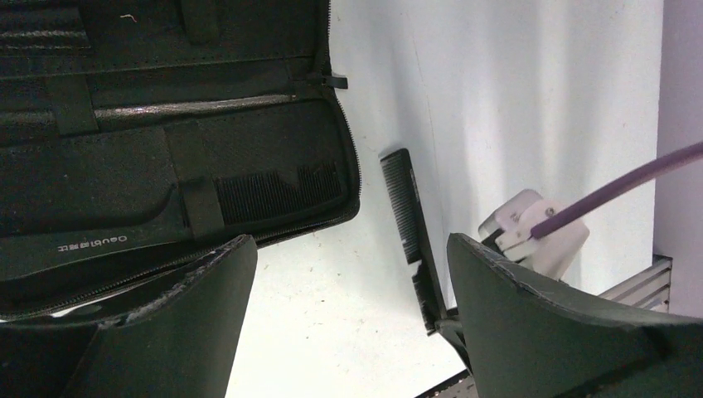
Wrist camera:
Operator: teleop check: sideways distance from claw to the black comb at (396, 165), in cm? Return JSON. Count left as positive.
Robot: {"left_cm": -3.8}
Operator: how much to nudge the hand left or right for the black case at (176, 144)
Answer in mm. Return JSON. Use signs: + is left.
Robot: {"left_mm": 104}
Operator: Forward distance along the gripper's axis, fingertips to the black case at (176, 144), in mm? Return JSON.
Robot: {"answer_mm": 81}
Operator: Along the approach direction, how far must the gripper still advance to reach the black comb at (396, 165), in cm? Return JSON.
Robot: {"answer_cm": 13.7}
